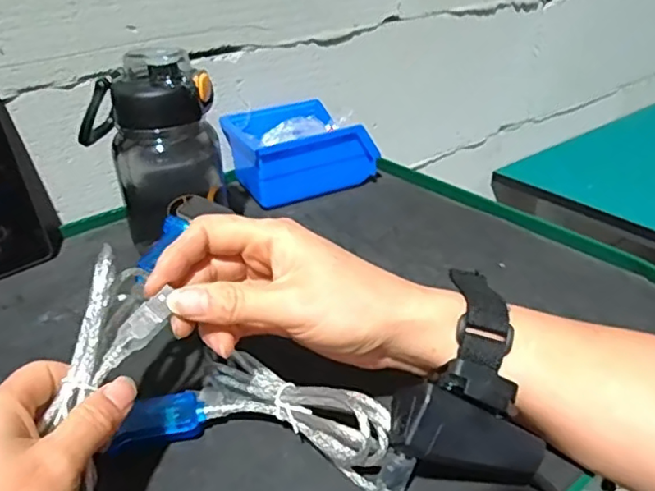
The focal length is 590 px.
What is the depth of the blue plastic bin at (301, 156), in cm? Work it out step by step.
Edge pixels: (235, 173), (370, 136)
Actual size ≈ 14.9 cm
Apparent size = √((370 − 235)² + (173 − 136)²) = 140 px
Distance = focal length × actual size ÷ apparent size = 590 × 14.9 ÷ 140 = 62.8 cm
